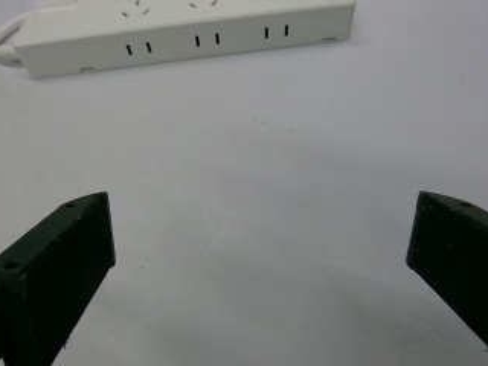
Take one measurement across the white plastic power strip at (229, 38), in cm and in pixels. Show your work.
Actual size ≈ 21.1 cm
Opposite edges: (14, 38), (346, 38)
Size in the image = 346 − 14 = 332 px
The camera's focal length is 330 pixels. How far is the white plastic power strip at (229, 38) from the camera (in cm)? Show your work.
Distance from the camera = focal length × actual size ÷ size in the image = 330 × 21.1 ÷ 332 = 21.0 cm
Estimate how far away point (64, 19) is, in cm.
21.4
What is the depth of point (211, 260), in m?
0.13
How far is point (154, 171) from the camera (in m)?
0.16
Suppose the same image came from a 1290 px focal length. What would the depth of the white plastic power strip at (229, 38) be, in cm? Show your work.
Distance from the camera = focal length × actual size ÷ size in the image = 1290 × 21.1 ÷ 332 = 82.0 cm
